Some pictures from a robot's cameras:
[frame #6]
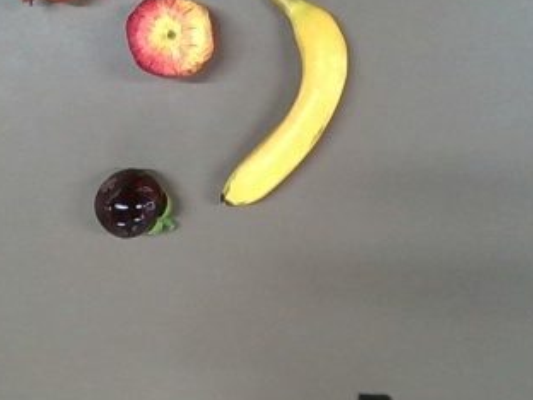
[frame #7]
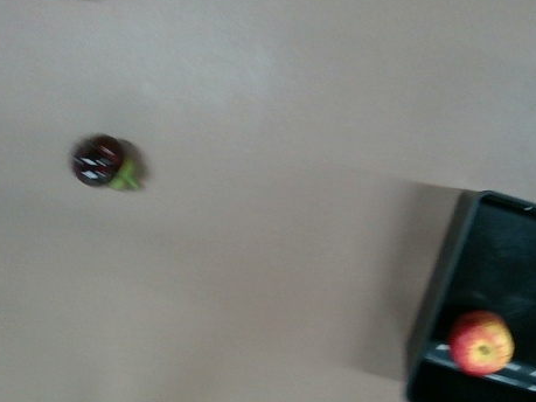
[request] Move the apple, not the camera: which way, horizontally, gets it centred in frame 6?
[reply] Right
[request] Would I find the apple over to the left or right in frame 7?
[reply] Right
